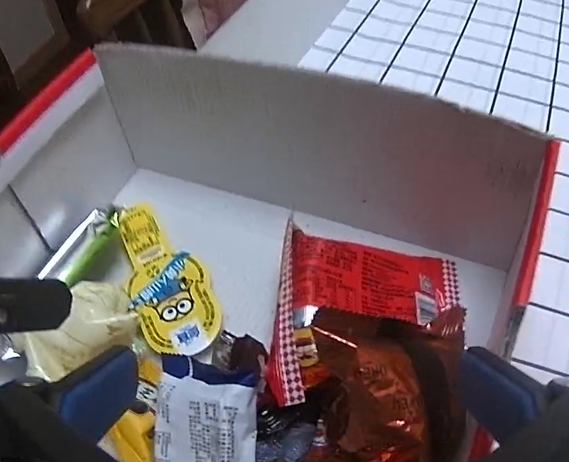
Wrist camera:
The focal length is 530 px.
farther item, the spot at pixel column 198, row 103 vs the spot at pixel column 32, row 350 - the spot at pixel column 198, row 103
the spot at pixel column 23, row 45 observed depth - 182.7cm
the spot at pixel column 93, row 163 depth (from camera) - 33.9cm
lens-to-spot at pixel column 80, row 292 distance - 24.9cm
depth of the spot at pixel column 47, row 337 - 22.9cm
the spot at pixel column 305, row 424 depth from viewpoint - 22.7cm
